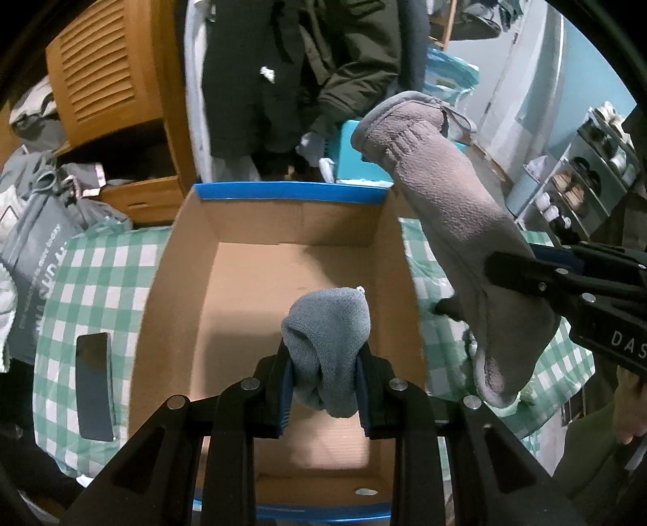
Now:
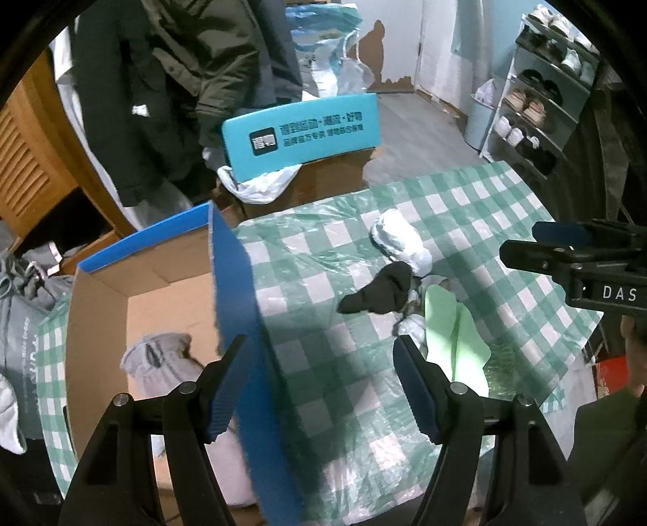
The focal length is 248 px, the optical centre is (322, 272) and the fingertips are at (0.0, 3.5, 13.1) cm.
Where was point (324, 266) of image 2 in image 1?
[422, 272]
